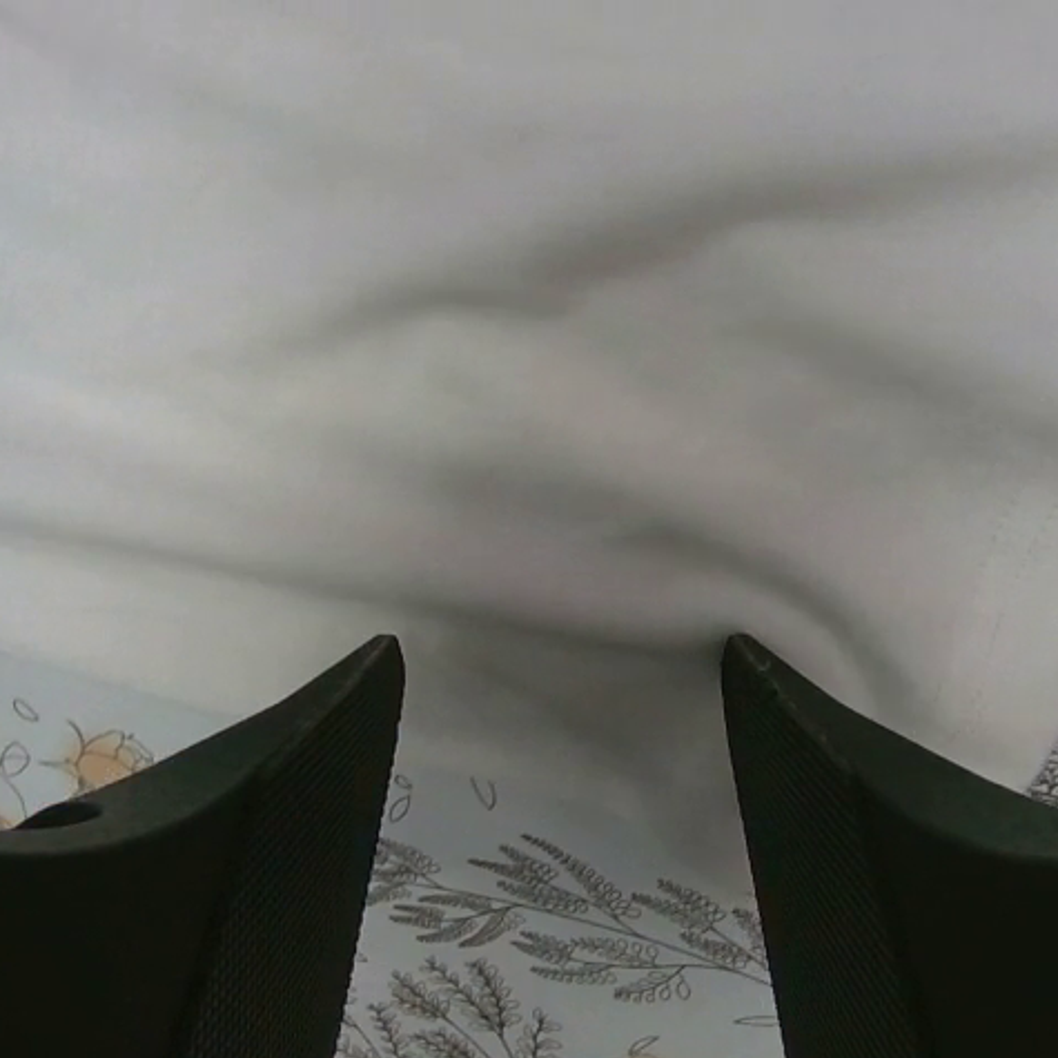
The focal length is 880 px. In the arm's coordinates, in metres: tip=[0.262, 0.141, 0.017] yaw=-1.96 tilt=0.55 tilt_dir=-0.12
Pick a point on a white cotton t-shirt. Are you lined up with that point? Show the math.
White cotton t-shirt: at (560, 344)
Spot straight below the gripper: (568, 637)
Error right in the picture ≈ -0.002 m
Error up in the picture ≈ 0.051 m
Picture right, in the arm's axes = (cos(yaw), sin(yaw)) = (cos(-1.96), sin(-1.96)) = (-0.379, -0.925)
Picture up, in the arm's axes = (-sin(yaw), cos(yaw)) = (0.925, -0.379)
Move = error right * picture right + error up * picture up = -0.002 * (-0.379, -0.925) + 0.051 * (0.925, -0.379) = (0.048, -0.017) m
New position = tip + move = (0.262, 0.141) + (0.048, -0.017) = (0.310, 0.124) m
Distance to move = sqrt(0.048^2 + (-0.017)^2) = 0.051 m
Lined up (within 0.02 m)? 0.051 >= 0.02, so no
